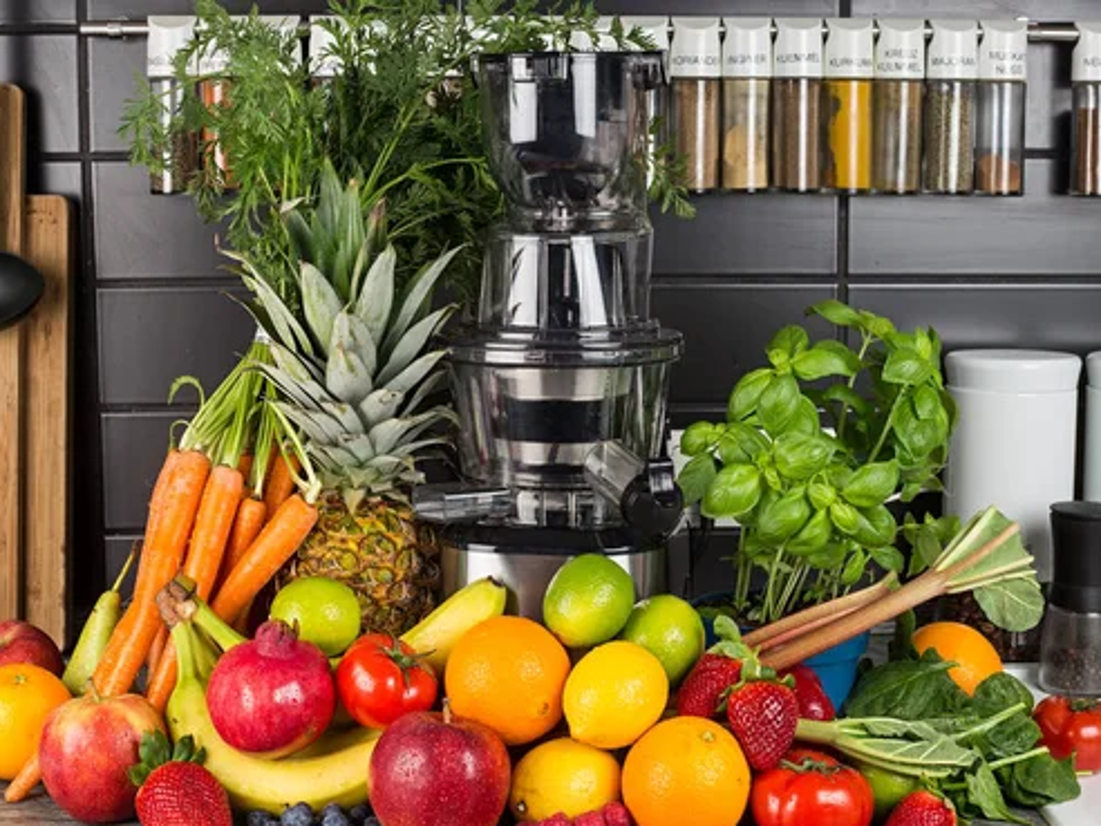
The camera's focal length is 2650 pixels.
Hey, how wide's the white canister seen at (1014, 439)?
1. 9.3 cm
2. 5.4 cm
1
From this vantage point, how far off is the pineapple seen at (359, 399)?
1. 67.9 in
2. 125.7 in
1
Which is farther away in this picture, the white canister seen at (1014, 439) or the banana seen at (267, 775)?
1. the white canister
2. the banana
1
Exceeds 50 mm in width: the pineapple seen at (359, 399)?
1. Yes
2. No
1
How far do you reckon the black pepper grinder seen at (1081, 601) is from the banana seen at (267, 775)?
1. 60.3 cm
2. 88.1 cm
1
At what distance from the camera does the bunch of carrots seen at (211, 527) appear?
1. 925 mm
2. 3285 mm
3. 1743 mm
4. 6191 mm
3
